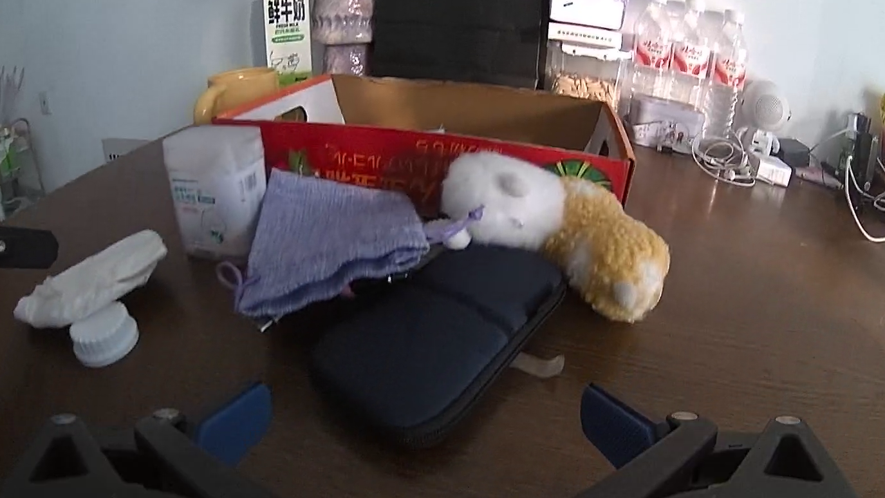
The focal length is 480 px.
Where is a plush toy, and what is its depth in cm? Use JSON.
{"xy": [613, 259], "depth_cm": 22.9}
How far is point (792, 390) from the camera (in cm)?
20.8
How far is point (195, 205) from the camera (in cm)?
27.9
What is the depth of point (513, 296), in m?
0.229
